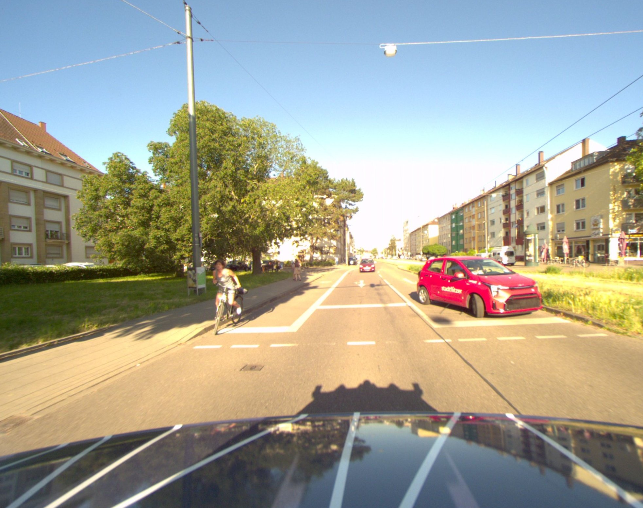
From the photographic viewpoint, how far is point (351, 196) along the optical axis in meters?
52.2

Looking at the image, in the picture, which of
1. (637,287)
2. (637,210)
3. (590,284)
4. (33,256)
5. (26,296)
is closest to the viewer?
(637,287)

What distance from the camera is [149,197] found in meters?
26.7

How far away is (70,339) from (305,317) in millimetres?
5098

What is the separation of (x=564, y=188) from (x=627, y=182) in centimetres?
951

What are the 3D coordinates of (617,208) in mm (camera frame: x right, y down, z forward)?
(35369, -5469, 31329)

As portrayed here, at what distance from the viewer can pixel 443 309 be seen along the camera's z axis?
27.9 feet

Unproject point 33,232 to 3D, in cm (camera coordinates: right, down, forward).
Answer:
(-3371, -245, 4025)

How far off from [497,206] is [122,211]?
64.2 meters

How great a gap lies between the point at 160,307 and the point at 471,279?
9704 mm

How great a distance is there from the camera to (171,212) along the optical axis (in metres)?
25.8

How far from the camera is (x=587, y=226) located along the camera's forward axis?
3532 cm

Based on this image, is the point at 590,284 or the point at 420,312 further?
the point at 590,284

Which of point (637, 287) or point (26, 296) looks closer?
point (637, 287)

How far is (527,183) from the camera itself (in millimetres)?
48847

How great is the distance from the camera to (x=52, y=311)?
33.3 feet

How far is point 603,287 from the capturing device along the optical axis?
1035cm

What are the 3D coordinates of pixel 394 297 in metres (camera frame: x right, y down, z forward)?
(3.05, 1.76, 11.64)

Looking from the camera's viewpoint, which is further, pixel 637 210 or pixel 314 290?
pixel 637 210

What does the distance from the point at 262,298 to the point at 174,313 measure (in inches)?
147

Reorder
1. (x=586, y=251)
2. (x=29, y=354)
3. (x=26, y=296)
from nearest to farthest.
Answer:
1. (x=29, y=354)
2. (x=26, y=296)
3. (x=586, y=251)

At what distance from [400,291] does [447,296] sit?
558 cm

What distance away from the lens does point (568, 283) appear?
12.4 meters
